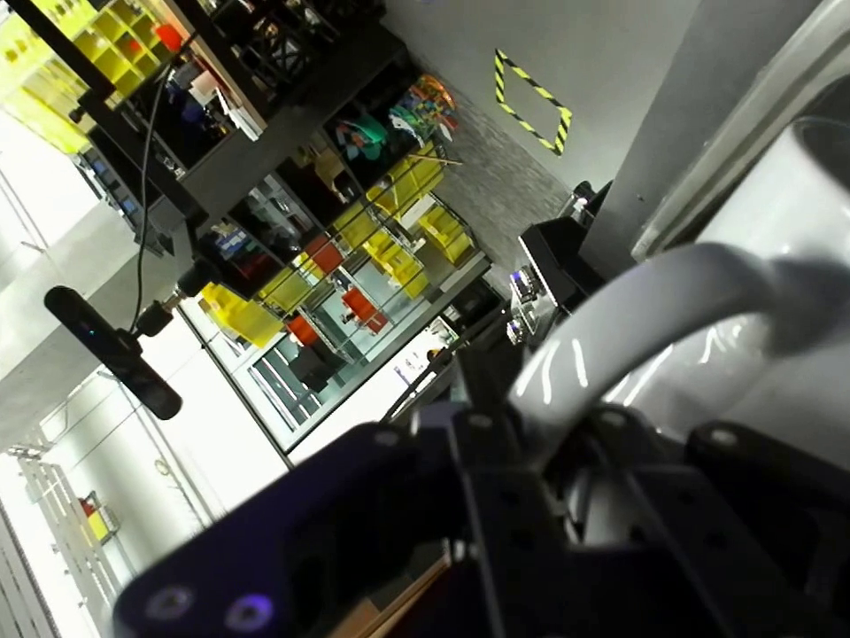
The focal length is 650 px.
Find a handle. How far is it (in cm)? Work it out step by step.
Location: (701, 284)
Edges: (516, 409), (760, 258)
Apparent size = √((760 - 516)² + (409 - 258)²) = 287 px
True size ≈ 5.3 cm
Distance from the camera = focal length × true size / apparent size = 650 × 5.3 / 287 = 12.0 cm
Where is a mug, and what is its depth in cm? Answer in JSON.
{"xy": [780, 330], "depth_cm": 12.3}
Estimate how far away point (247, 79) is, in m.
3.579
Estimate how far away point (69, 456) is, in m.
6.318
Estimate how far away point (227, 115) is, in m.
3.631
